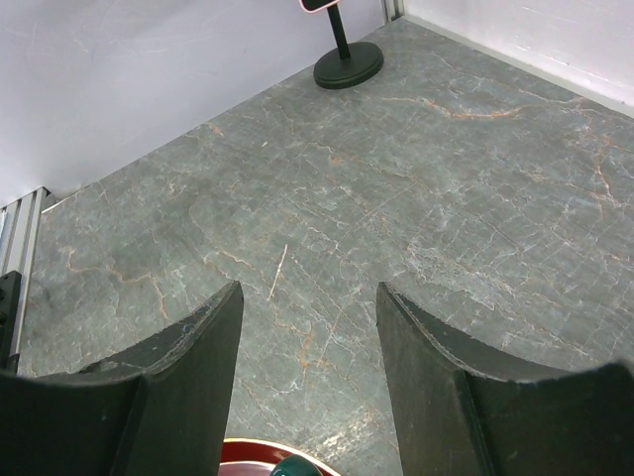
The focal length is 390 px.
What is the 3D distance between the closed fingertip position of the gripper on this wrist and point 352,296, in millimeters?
216

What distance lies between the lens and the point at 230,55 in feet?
2.229

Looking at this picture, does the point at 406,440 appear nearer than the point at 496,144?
Yes

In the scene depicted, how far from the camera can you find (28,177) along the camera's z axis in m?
0.672

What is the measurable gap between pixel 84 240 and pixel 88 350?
0.644 feet

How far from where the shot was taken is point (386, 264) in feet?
1.211

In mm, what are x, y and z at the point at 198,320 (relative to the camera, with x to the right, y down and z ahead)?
(-32, 22, 105)

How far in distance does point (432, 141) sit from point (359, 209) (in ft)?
0.415

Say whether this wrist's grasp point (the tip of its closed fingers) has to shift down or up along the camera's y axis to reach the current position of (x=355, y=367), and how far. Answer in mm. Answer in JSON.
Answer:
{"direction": "down", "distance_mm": 85}

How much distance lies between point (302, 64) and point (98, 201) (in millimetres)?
442

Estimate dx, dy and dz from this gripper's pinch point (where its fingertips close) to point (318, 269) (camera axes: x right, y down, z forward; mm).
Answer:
(5, 10, 242)

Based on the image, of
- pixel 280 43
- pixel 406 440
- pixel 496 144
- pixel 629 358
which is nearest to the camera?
pixel 406 440

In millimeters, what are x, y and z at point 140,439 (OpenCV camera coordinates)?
(-28, 32, 61)

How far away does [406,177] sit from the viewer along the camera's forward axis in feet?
1.418

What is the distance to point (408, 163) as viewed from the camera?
1.459ft

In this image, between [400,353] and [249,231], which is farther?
[249,231]

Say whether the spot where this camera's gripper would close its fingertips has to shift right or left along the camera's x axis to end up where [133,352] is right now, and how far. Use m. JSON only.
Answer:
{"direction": "left", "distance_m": 0.038}

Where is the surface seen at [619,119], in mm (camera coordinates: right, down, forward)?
(311, -122, 391)

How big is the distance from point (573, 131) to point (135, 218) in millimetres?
548

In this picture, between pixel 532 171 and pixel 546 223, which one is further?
pixel 532 171

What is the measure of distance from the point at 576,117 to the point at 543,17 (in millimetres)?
147

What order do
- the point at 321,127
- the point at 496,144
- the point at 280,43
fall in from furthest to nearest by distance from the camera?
1. the point at 280,43
2. the point at 321,127
3. the point at 496,144

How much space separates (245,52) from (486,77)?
413mm

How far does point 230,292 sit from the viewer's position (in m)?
0.134

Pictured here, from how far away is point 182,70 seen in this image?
0.665 m

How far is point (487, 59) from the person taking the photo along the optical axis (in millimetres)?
523

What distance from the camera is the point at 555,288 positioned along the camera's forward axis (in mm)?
307
